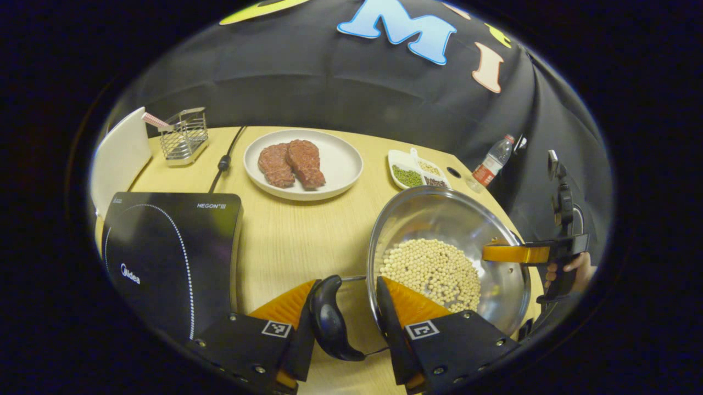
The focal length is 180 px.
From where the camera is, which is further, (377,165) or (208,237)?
(377,165)

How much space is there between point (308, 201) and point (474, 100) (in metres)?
0.74

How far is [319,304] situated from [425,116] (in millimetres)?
640

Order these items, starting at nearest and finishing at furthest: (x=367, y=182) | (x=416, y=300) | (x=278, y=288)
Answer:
(x=416, y=300), (x=278, y=288), (x=367, y=182)

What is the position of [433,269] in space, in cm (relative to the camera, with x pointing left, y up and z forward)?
(-10.9, -10.4, 20.2)

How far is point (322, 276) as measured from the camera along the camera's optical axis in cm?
18.3

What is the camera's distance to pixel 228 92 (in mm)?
286

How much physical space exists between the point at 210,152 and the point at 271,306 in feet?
1.23

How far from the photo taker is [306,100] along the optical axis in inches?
15.15

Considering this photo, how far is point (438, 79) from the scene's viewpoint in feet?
1.26

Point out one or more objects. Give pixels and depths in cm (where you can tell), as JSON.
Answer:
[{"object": "smooth white ceramic plate", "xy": [338, 162], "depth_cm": 33.3}, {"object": "round polished steel pot", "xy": [447, 241], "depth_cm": 24.2}, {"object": "shiny wire-mesh metal caddy", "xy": [184, 137]}, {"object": "flat black glass induction cooktop", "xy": [165, 258]}]

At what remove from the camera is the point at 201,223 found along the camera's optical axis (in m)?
0.13

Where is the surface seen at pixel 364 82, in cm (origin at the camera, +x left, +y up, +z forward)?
(-3.4, 37.2, 37.6)

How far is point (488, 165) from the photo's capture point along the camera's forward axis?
15.07 inches

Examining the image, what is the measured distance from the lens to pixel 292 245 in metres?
0.20

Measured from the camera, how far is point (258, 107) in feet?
1.18

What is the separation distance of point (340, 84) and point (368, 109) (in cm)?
12.3

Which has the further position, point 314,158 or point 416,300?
point 314,158
